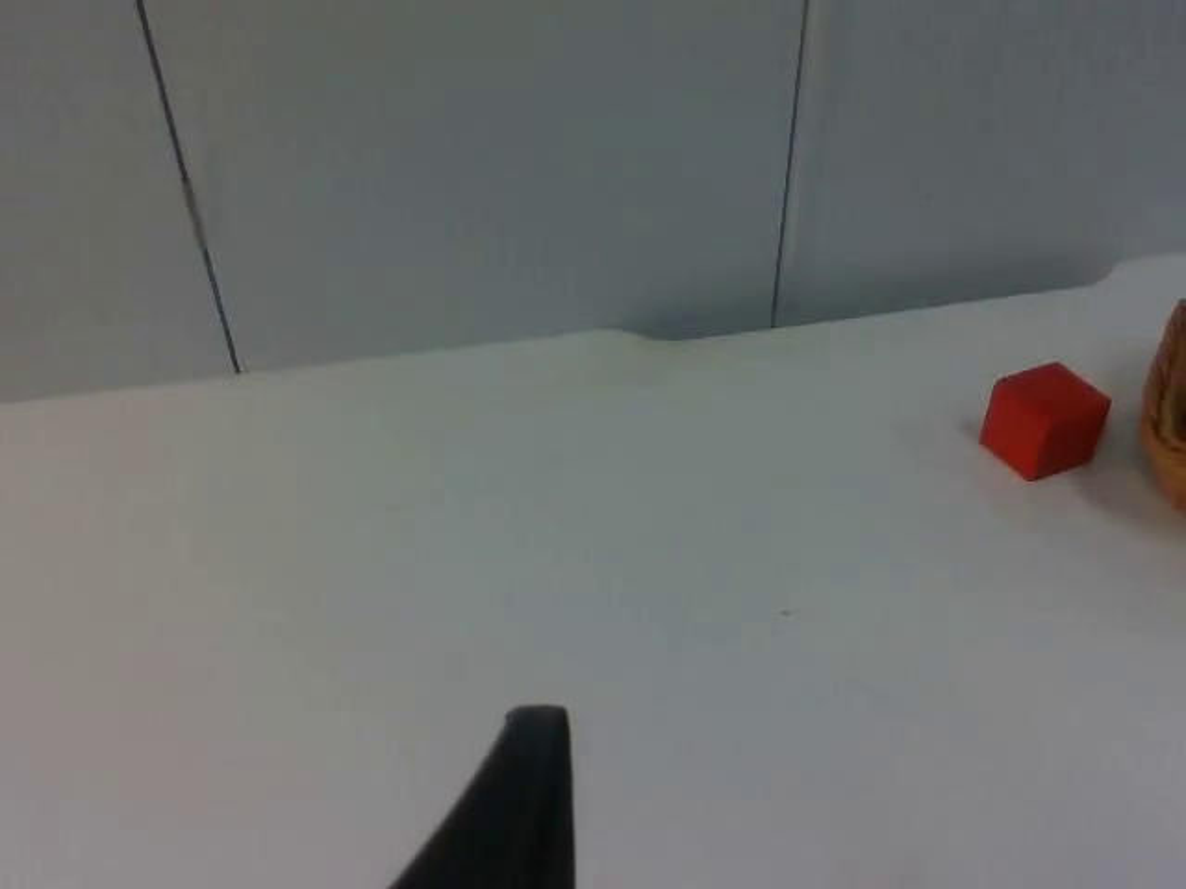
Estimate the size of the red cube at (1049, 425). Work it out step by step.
Real span ≈ 7.2 cm
Opposite edges: (995, 387), (1092, 456)
Span in pixels = √((1092 − 995)² + (456 − 387)²) = 119 px
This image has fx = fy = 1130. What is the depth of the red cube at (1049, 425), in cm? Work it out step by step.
Depth = focal length × real span / span in pixels = 1130 × 7.2 / 119 = 68.4 cm
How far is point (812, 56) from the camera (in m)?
0.747
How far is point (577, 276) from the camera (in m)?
0.812
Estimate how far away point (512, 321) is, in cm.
82.3
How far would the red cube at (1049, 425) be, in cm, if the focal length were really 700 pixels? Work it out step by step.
Depth = focal length × real span / span in pixels = 700 × 7.2 / 119 = 42.4 cm
